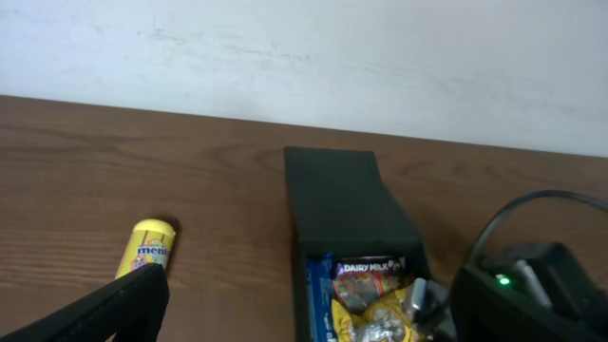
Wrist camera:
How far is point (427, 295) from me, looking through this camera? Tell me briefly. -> About 33.2 centimeters.
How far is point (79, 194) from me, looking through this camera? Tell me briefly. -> About 50.2 centimeters.
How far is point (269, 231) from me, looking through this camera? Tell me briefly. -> About 53.1 centimeters.
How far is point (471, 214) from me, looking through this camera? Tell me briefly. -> About 64.3 centimeters.
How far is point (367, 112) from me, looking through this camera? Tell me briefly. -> About 68.7 centimeters.
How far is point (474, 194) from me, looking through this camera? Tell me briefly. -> About 67.7 centimeters.
